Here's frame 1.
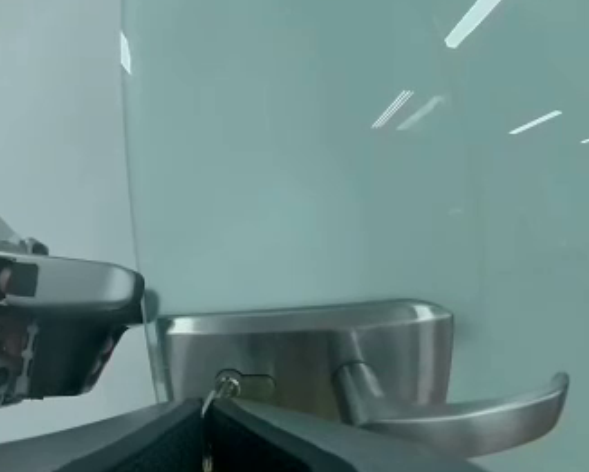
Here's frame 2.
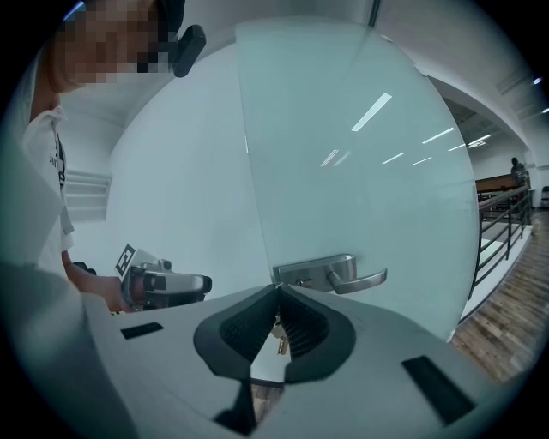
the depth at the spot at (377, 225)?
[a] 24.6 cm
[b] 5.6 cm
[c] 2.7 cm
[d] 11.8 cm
a
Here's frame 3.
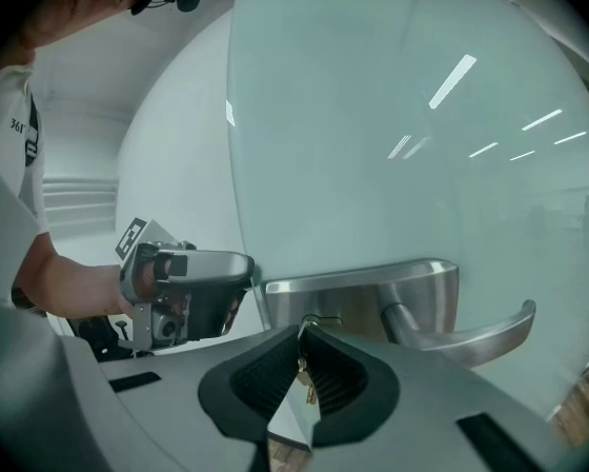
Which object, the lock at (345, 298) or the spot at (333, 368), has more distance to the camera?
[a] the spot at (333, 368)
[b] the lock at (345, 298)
b
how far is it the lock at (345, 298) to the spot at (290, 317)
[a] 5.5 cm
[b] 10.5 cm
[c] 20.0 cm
a
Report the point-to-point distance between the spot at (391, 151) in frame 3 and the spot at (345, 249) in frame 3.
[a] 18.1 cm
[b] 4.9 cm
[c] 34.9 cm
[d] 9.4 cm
d
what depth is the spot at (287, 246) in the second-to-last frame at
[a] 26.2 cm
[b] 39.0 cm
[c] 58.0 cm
a
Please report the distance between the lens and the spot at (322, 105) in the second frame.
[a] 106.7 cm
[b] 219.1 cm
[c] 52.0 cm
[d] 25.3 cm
d
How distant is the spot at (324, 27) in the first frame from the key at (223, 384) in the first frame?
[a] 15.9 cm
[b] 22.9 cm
b
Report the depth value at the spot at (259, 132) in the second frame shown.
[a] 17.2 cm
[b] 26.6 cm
b
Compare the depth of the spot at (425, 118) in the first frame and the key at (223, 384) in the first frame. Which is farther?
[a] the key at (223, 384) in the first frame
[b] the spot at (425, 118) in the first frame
b
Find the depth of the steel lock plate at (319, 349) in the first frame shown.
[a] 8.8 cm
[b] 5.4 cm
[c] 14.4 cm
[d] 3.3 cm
c
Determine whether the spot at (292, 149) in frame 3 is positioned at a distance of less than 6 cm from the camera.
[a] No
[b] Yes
a
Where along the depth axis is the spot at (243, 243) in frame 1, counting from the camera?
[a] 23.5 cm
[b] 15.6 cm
b
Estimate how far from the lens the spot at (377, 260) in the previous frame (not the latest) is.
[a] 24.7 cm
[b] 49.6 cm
a
